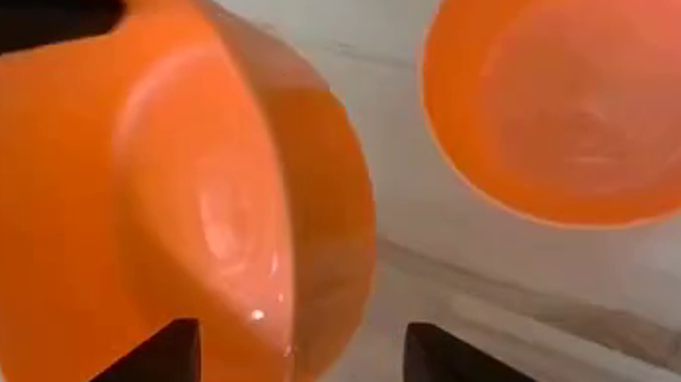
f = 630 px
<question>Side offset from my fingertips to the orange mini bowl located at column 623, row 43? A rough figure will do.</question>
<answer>It's 5 in right.</answer>
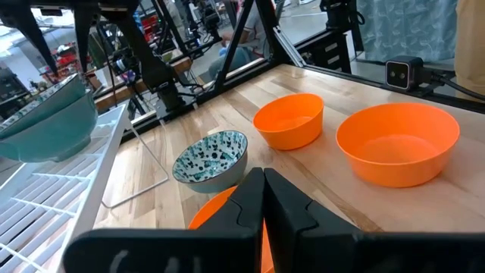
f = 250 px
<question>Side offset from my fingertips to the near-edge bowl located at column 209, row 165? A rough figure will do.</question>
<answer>It's 3 in left.</answer>
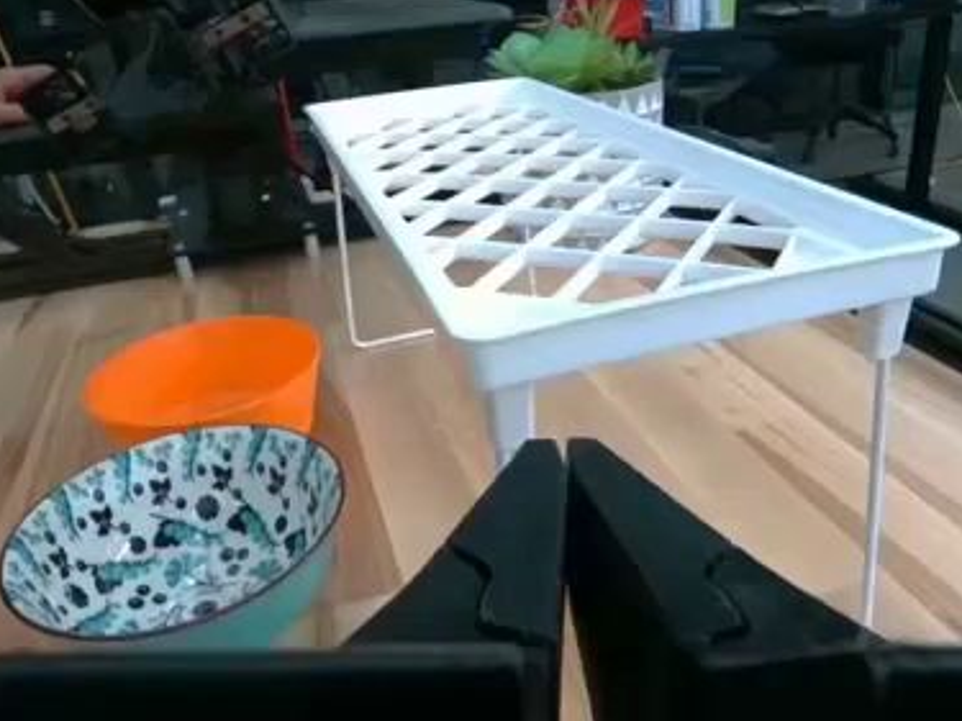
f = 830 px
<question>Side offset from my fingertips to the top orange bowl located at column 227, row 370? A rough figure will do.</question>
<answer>It's 6 in left.</answer>
